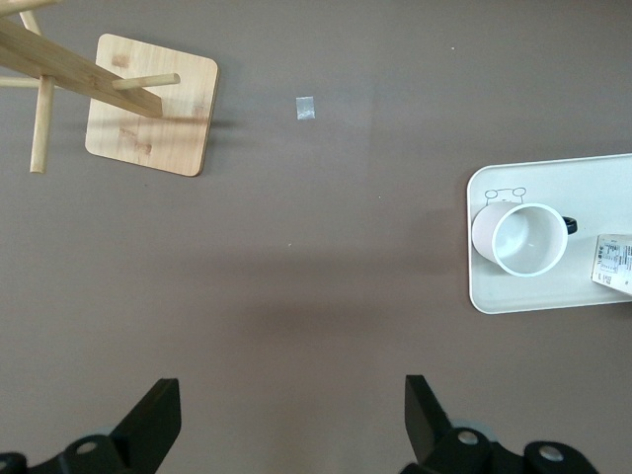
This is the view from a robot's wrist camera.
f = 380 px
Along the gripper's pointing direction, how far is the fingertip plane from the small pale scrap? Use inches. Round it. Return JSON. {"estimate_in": 15}
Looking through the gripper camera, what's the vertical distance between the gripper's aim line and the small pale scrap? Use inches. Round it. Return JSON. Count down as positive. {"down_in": -8}
